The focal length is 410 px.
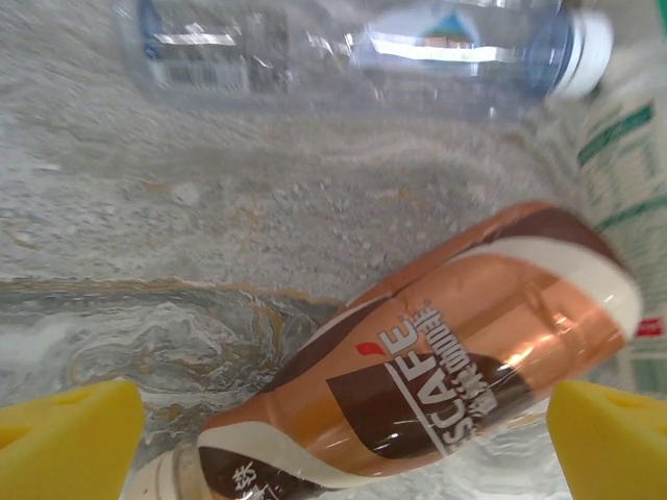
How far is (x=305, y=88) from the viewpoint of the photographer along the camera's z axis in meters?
0.182

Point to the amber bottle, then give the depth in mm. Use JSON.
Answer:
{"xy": [448, 345], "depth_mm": 111}

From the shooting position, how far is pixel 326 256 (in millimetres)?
169

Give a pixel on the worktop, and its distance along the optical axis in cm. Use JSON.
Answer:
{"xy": [157, 230], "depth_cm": 16.2}

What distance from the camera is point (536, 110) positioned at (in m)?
0.197

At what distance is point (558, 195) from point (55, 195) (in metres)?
0.216

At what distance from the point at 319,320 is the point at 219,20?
0.111m

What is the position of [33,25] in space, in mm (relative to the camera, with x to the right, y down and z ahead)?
(-128, -94, 170)

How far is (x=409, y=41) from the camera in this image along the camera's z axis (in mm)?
185

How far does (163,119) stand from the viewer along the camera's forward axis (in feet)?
0.558

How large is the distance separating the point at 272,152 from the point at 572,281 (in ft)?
0.402

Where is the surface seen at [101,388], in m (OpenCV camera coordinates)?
(-0.049, 0.029, 0.084)

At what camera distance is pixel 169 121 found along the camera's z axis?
0.559 feet

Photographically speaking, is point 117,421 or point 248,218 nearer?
point 117,421

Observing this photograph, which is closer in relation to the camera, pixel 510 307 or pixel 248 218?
pixel 510 307

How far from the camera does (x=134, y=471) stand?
145 mm

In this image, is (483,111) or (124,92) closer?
(124,92)

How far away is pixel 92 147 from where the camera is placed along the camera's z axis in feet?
0.538

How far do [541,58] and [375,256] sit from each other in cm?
10.1
